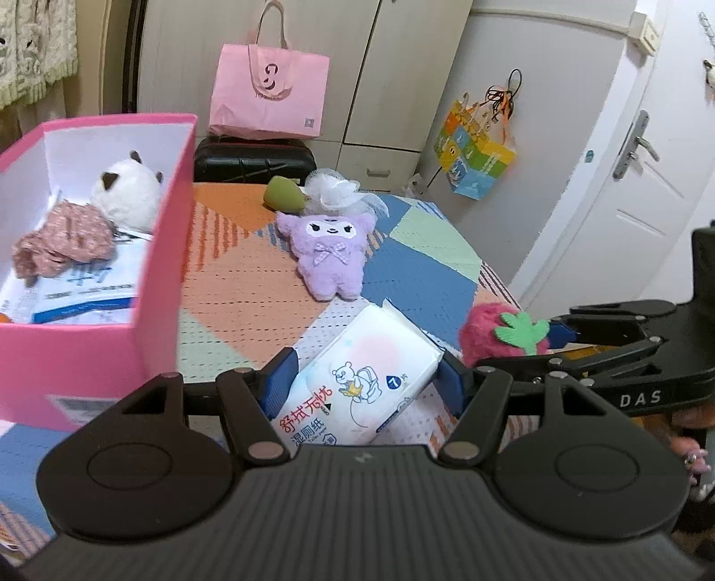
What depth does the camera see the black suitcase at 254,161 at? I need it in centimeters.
81.7 cm
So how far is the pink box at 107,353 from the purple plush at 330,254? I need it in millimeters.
215 mm
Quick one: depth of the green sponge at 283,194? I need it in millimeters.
376 mm
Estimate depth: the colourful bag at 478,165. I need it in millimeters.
848 mm
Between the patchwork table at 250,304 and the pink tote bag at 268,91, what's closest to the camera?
the patchwork table
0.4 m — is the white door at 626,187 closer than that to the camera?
no
